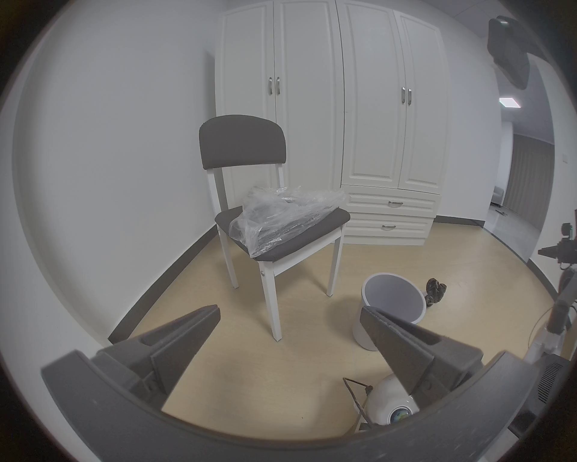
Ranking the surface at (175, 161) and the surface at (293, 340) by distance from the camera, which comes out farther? The surface at (175, 161).
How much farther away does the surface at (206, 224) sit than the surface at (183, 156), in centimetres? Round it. 36 cm.
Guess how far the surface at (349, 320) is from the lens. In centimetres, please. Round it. 60 cm.
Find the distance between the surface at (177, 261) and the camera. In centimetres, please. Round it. 85 cm.
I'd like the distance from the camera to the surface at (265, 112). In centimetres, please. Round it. 78 cm.
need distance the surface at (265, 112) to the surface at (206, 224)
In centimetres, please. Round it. 93 cm.
